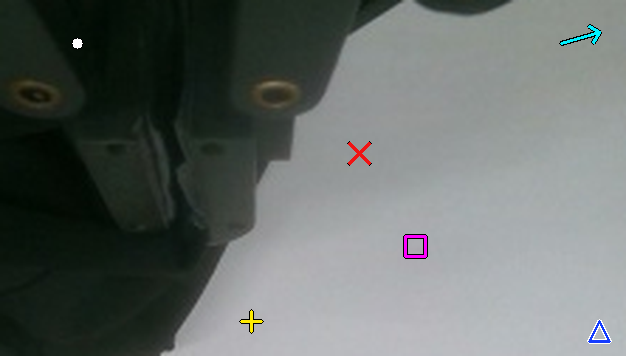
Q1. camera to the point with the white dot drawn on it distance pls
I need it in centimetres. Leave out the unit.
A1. 7

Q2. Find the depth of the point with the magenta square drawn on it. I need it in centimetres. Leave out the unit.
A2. 20

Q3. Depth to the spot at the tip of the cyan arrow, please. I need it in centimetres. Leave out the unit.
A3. 15

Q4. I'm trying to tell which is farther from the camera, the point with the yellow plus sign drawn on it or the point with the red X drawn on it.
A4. point with the yellow plus sign drawn on it

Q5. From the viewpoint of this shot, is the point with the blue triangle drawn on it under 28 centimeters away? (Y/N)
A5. Y

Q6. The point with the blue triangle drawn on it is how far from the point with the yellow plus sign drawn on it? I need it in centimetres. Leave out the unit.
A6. 12

